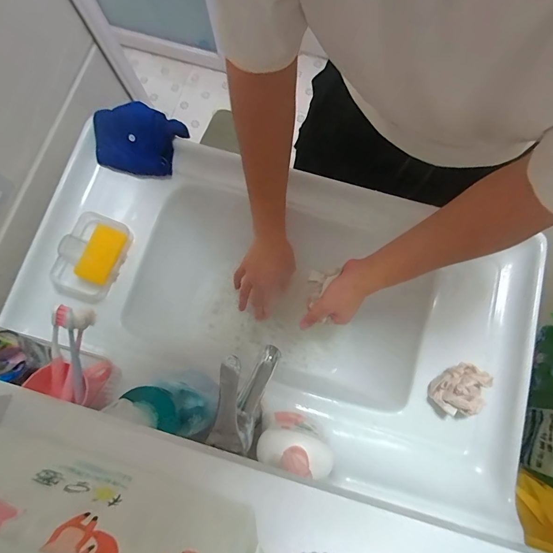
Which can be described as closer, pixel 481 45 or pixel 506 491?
pixel 481 45

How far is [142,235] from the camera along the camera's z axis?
1.996 ft

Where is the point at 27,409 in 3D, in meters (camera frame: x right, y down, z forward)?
(-0.148, 0.079, 0.213)

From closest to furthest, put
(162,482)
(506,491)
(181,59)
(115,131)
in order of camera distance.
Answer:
(162,482)
(506,491)
(115,131)
(181,59)

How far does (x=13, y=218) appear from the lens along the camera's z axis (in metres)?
0.557

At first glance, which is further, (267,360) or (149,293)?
(149,293)

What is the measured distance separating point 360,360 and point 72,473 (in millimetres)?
521

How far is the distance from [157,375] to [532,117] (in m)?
0.612

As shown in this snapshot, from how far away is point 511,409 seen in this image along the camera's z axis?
0.507 meters

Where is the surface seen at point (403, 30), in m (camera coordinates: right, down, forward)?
(0.106, -0.204, 0.284)

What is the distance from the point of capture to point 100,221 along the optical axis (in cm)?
60.0

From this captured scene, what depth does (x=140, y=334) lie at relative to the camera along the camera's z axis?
0.599 metres

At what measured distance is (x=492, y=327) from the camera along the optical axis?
1.787ft

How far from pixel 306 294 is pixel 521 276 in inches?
13.67

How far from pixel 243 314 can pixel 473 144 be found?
46.9 centimetres

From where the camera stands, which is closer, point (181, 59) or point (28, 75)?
point (28, 75)

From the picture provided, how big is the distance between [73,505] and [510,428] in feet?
1.887

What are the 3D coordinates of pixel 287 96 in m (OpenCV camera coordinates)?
(0.014, -0.227, 0.438)

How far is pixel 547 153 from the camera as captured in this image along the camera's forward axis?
30.3 centimetres

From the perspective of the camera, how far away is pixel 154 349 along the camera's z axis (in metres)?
0.609

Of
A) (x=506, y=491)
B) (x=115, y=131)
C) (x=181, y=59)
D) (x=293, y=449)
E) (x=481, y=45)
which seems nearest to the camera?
(x=481, y=45)

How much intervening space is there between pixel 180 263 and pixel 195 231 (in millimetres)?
64

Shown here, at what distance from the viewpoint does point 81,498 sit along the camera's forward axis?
15.4 cm
